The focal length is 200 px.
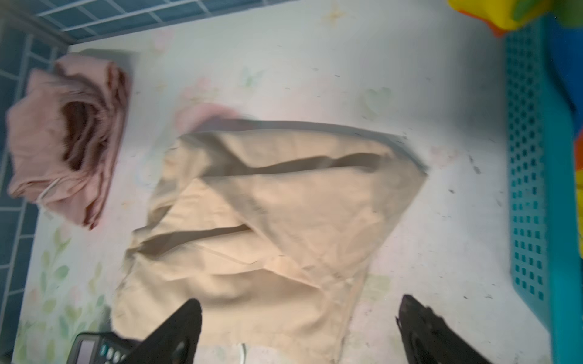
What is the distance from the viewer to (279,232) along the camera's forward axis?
215 mm

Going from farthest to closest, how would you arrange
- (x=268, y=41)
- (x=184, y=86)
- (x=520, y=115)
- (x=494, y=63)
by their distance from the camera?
(x=184, y=86), (x=268, y=41), (x=494, y=63), (x=520, y=115)

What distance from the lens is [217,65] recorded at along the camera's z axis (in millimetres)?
359

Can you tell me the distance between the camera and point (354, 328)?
0.249 metres

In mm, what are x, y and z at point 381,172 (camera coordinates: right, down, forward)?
(94, -17, 227)

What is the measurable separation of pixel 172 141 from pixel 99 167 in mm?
174

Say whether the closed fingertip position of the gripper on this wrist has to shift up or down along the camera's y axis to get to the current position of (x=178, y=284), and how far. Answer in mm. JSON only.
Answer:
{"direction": "down", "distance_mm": 57}

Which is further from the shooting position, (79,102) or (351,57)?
(79,102)

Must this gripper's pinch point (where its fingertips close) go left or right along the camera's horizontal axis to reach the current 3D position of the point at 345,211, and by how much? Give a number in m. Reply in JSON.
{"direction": "right", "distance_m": 0.053}

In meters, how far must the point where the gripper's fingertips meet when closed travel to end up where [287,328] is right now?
0.214

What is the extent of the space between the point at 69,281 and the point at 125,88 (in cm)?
38.6

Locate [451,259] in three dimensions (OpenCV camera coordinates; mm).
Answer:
(172, 74, 227)

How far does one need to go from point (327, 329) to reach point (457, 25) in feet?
1.262

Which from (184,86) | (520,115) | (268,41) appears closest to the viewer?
(520,115)

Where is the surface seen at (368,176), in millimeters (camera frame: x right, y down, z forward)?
(76, -11, 216)

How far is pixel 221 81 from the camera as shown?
353mm

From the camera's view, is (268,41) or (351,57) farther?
(268,41)

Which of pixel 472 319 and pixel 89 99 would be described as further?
pixel 89 99

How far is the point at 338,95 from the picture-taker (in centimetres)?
28.7

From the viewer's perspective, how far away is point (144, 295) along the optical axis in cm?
24.4

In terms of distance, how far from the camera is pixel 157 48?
1.344 ft

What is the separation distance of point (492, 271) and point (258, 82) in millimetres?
376

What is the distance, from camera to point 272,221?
0.216 m

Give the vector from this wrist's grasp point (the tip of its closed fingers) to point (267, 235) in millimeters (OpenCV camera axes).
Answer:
(-28, -5, 118)

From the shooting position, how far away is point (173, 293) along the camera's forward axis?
0.241 m

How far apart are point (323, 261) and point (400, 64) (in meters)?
0.251

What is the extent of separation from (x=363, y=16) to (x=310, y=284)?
0.348 meters
